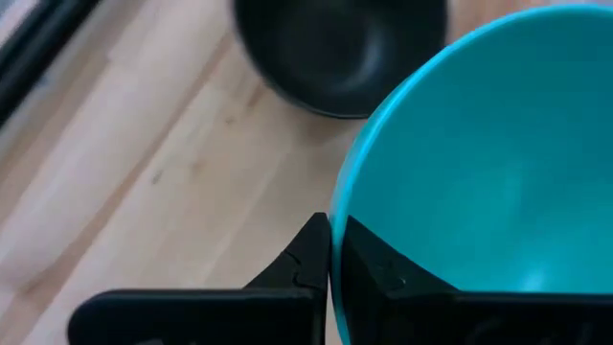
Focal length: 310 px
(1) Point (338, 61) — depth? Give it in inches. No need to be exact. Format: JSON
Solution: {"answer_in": 10}
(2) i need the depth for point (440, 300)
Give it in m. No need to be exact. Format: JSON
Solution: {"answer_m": 0.04}
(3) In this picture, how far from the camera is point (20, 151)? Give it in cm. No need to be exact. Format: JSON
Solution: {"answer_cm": 23}
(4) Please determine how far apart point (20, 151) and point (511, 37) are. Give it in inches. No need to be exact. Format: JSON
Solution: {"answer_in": 12}
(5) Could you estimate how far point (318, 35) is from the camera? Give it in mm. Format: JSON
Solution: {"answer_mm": 262}
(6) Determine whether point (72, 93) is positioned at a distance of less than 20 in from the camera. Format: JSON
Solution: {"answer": true}
